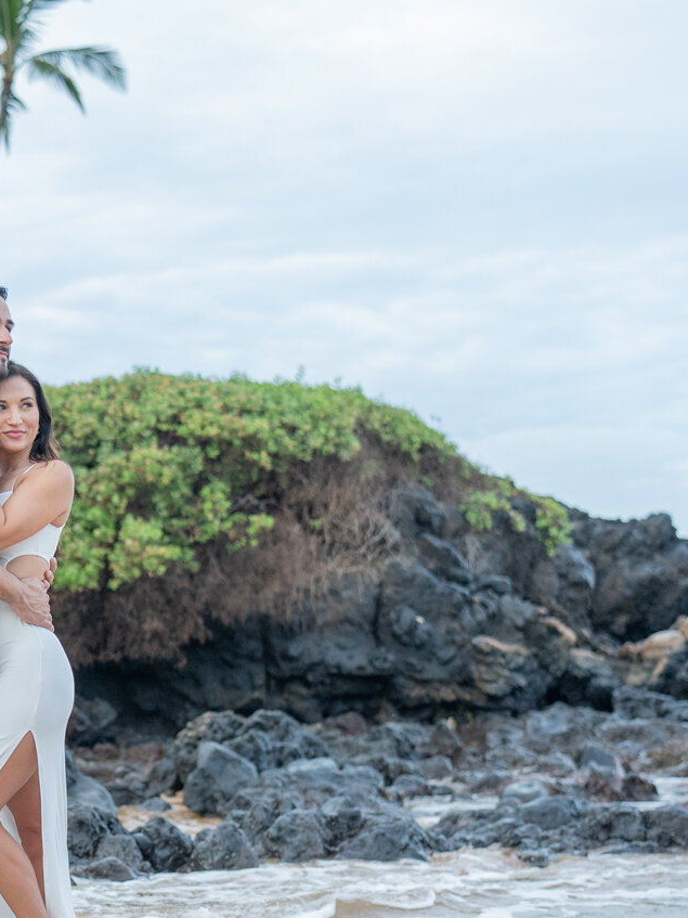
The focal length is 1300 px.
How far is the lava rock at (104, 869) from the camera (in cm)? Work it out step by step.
Opposite edges: (72, 869), (136, 875)
Actual size ≈ 33.5 cm
Size in pixels = sqrt((136 - 72)^2 + (875 - 869)^2) = 64 px
Depth = focal length * actual size / size in pixels = 1300 * 33.5 / 64 = 680.5 cm
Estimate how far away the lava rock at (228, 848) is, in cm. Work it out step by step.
Opposite edges: (190, 861), (259, 861)
Actual size ≈ 38.2 cm
Size in pixels = 259 - 190 = 69 px
Depth = focal length * actual size / size in pixels = 1300 * 38.2 / 69 = 719.7 cm
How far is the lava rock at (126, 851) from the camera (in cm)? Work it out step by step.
Opposite edges: (95, 852), (152, 870)
Actual size ≈ 32.4 cm
Size in pixels = sqrt((152 - 95)^2 + (870 - 852)^2) = 60 px
Depth = focal length * actual size / size in pixels = 1300 * 32.4 / 60 = 702.0 cm
